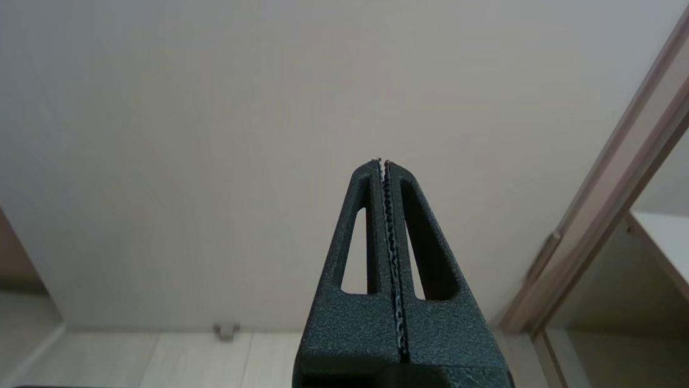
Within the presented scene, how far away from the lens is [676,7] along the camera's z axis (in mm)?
460

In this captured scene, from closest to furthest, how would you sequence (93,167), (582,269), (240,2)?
(240,2)
(93,167)
(582,269)

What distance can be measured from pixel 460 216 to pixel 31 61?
25.64 inches

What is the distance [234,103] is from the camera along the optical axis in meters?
0.529

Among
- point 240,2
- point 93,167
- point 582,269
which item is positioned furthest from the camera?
point 582,269

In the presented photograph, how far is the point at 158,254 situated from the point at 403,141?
18.88 inches

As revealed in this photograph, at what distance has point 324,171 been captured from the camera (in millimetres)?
607

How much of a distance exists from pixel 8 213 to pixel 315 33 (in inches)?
23.24

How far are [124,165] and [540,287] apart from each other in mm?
786

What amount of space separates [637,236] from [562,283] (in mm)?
184

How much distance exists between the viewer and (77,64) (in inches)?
19.22

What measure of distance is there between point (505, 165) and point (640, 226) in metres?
0.234

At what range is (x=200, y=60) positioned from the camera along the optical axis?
0.491 meters

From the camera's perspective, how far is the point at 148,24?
1.514 feet

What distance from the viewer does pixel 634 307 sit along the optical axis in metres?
0.786

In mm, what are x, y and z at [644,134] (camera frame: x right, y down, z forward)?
(423, -83, 554)

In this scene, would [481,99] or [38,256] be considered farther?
[38,256]

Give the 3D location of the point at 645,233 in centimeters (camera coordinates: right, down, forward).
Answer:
(46.4, 6.1, 60.4)

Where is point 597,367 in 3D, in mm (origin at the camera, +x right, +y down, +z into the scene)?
(523, 358, 807)

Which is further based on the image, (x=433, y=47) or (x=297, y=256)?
(x=297, y=256)

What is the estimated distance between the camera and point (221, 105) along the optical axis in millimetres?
531

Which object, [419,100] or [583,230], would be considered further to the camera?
[583,230]

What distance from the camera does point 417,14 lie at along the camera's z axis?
462mm
